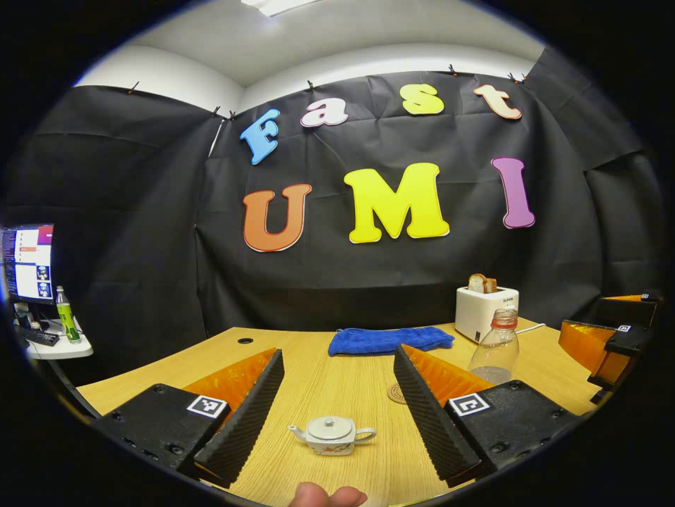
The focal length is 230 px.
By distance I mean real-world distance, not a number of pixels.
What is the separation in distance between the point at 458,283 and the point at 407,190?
0.376 m

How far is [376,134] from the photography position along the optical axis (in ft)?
2.447

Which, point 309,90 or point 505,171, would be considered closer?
point 505,171

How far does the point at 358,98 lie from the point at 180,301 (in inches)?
49.46

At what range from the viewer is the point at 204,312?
2.681ft

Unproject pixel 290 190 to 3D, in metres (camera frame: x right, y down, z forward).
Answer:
(-0.180, -0.275, 0.821)

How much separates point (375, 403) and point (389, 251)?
49.6cm

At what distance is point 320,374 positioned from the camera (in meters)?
0.417

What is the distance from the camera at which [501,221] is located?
1.925 feet

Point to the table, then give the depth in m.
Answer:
(344, 381), 0.386 m

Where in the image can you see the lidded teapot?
(332, 436)

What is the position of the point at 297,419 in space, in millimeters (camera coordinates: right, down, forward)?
(-65, 297, 259)

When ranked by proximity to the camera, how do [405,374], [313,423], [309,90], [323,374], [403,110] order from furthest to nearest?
[309,90]
[403,110]
[323,374]
[313,423]
[405,374]

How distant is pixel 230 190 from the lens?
2.921 ft

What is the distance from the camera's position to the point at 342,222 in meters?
0.740

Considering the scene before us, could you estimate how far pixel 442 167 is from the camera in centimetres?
66.5

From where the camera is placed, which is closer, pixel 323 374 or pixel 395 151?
pixel 323 374

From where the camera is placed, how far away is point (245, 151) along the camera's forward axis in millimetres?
924

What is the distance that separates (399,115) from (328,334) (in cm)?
97.2
